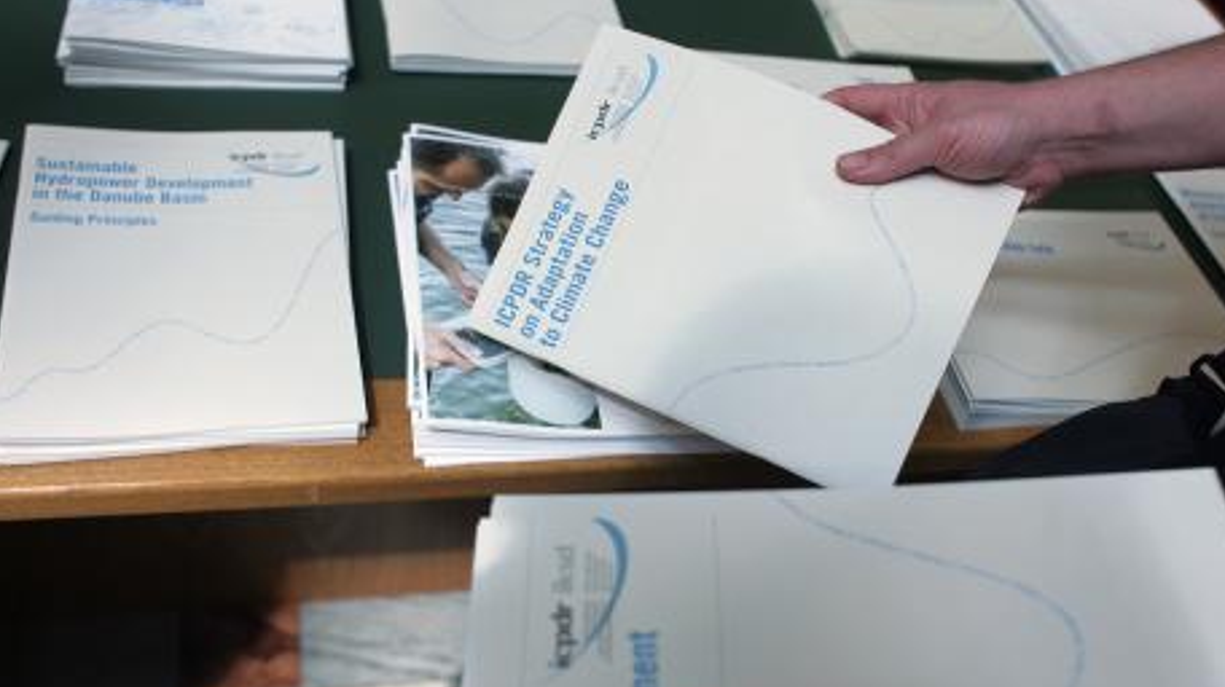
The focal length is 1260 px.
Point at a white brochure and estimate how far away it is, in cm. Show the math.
Pixel: (737, 261)
Edges: (538, 170), (946, 352)
Apparent size = sqrt((946 - 538)**2 + (352 - 170)**2) = 447 px
Real size ~ 29.0 cm
Depth = focal length * real size / apparent size = 1260 * 29.0 / 447 = 81.7 cm
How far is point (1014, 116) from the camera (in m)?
0.858
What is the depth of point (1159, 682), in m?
0.586
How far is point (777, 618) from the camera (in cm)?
60.5
